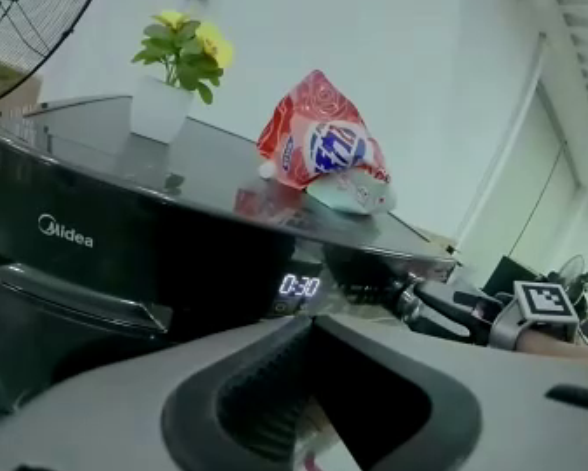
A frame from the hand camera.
In terms of distance to the camera, between point (485,0) and the lit display at (299,288) the larger belongs to point (485,0).
The z-distance from the camera to point (410,145) is 119 cm.
The distance from the camera to point (143,231) is 18 cm.
The segment joining the lit display at (299,288) and point (505,189) has a length of 266 cm.
The vector from point (410,145) to point (485,0) has a length of 100 cm.
